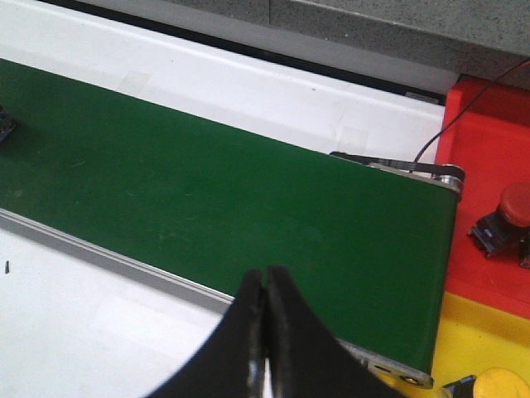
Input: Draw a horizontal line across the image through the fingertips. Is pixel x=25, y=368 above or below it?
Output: below
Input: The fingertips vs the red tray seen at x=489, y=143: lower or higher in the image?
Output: lower
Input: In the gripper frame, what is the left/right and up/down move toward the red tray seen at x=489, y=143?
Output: right by 24.0 cm / down by 3.8 cm
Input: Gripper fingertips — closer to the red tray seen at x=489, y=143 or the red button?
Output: the red button
